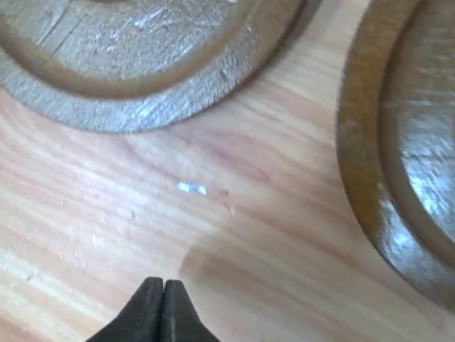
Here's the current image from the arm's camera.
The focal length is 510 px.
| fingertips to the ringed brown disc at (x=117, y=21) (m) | 0.076 |
